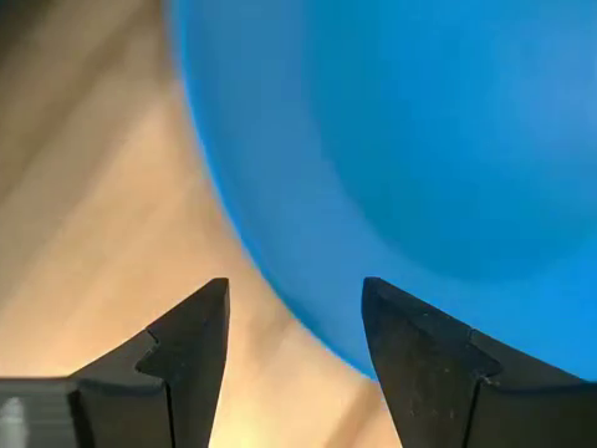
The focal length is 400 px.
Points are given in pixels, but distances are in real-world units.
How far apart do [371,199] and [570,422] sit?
0.320 feet

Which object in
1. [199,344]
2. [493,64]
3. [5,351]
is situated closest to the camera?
[199,344]

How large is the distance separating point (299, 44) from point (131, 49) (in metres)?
0.049

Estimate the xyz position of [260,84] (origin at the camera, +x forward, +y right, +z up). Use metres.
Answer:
(0.119, -0.011, 0.041)

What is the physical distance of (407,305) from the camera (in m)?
0.088

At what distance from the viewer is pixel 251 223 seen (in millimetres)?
121

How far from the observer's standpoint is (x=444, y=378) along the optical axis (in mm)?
70

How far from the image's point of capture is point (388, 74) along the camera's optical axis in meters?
0.137

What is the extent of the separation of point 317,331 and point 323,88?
78 mm

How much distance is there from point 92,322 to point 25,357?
0.019m

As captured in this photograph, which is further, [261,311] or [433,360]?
[261,311]

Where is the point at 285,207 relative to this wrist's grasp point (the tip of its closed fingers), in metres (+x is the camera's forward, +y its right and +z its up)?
(0.016, -0.005, 0.025)

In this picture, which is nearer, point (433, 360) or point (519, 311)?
point (433, 360)

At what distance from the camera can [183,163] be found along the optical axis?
0.114m

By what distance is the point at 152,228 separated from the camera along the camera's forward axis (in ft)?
0.368

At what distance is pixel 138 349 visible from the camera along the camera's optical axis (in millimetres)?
63

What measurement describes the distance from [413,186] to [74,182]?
0.109 meters

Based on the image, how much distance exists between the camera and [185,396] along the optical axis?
0.206ft

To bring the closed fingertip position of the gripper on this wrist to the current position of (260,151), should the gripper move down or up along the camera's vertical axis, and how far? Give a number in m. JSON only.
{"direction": "up", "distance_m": 0.042}

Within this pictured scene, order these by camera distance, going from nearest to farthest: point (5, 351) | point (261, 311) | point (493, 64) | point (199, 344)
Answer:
point (199, 344) < point (5, 351) < point (261, 311) < point (493, 64)

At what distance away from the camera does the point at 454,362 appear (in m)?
0.067

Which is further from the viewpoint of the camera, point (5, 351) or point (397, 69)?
point (397, 69)

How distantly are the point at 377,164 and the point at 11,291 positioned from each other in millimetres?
116

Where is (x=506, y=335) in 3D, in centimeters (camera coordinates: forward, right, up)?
(16.6, 8.2, -4.4)

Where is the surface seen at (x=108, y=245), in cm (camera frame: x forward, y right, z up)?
(10.8, -5.3, -0.6)

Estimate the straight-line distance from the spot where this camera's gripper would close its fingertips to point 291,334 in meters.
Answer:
0.028

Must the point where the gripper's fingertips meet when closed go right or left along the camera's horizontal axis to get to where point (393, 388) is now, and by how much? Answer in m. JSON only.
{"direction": "right", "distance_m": 0.020}
